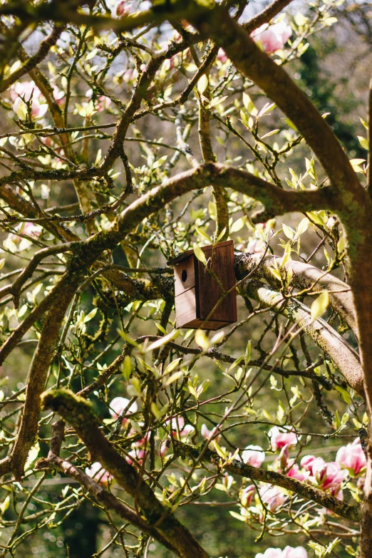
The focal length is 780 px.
- object length the birdhouse side panel at pixel <214, 287>: 0.22 m
- line length the pink magnolia flower at pixel <327, 474> to the birdhouse at pixel <205, 288>: 0.68 m
- longest side of the pink magnolia flower at pixel <327, 474>: 0.14 m
- est. length of the birdhouse roof at pixel <192, 251>: 0.21 m
